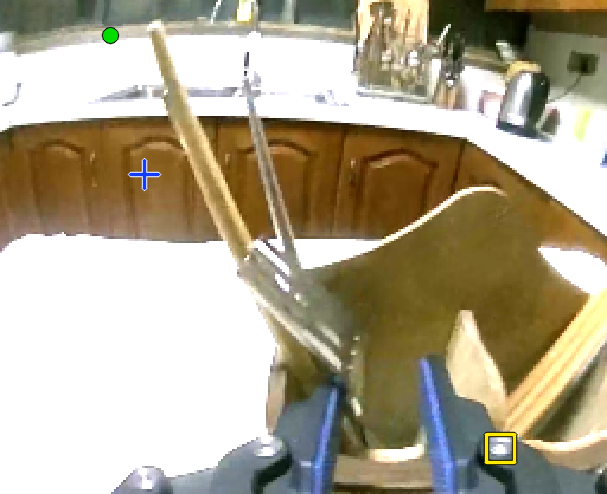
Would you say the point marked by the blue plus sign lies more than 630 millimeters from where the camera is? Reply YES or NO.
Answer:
YES
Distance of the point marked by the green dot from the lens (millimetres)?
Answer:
Maybe 1571 millimeters.
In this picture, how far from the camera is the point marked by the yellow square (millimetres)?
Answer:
It's 70 millimeters away.
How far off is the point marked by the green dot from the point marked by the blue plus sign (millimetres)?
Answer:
About 934 millimeters apart.
